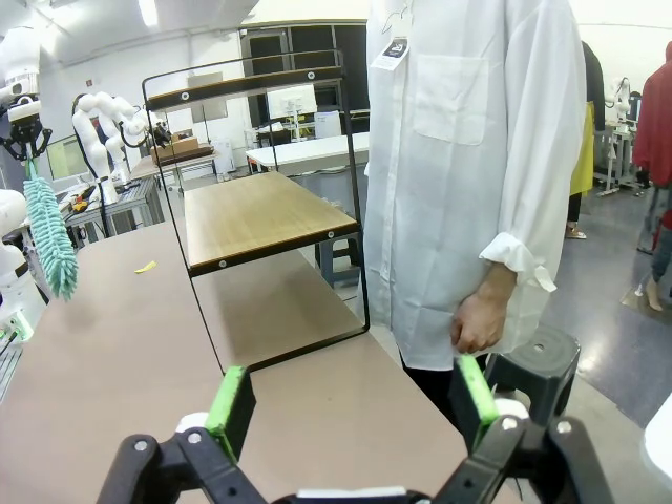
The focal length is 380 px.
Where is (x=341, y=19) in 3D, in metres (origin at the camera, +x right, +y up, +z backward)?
(0.097, 4.195, -5.607)

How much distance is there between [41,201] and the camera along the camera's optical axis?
57.5 cm

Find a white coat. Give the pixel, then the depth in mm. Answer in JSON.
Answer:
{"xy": [473, 158], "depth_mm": 500}

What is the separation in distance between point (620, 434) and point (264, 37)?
21.869ft

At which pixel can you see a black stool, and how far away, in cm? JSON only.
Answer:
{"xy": [541, 362], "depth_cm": 93.9}

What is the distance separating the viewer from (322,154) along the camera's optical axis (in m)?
1.896

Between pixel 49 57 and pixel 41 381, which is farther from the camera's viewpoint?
pixel 49 57

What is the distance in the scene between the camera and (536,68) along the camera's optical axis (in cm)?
38.6

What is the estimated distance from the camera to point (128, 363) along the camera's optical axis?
1.623 ft

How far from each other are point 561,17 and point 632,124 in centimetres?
387.5

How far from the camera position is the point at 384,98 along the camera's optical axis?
0.583 meters

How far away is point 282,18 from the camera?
529.5cm

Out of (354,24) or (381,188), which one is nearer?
(381,188)

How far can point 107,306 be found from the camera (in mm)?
658

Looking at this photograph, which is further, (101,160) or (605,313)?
(101,160)

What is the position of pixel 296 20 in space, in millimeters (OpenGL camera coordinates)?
(-658, 4023, -5384)

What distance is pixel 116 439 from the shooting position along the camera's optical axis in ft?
1.192

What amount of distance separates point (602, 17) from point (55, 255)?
21.053ft

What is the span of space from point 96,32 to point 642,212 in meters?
6.777
